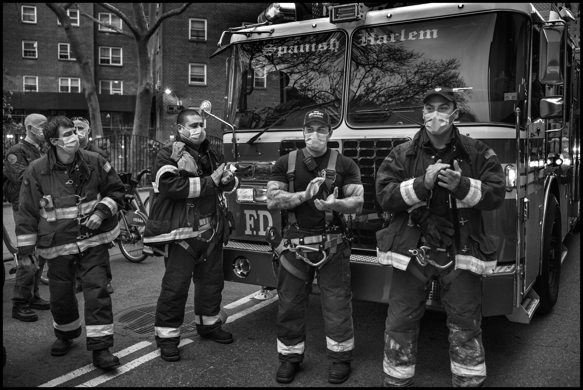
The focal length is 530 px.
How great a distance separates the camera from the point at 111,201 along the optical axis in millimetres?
4309

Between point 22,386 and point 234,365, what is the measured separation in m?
1.50

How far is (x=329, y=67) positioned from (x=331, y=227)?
1.52m

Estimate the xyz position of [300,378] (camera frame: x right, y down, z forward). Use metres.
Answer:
(0.06, 1.33, 3.84)

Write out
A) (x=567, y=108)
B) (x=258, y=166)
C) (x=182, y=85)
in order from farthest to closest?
(x=182, y=85) → (x=567, y=108) → (x=258, y=166)

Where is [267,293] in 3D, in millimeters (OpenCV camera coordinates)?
(-253, 1049, 5668)

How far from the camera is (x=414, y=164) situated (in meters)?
3.53

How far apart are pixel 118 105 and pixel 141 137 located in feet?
68.7

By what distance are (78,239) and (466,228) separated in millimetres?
2866

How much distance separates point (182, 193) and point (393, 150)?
1638 millimetres

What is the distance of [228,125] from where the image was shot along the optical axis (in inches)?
190

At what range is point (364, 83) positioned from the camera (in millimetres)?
4438

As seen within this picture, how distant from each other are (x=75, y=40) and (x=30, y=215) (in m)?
16.9

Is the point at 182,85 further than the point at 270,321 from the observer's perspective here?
Yes

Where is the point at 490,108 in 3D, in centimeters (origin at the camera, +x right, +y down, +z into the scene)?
(148, -65, 397)

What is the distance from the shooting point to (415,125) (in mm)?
4191

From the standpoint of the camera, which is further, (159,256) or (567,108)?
(567,108)

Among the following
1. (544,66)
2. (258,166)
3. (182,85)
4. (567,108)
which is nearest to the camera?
(544,66)

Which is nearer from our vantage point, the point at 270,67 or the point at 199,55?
the point at 270,67

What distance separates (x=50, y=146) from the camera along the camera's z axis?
166 inches

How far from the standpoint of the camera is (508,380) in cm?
374

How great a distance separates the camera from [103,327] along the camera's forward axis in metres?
4.01

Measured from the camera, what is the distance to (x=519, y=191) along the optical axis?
12.7ft
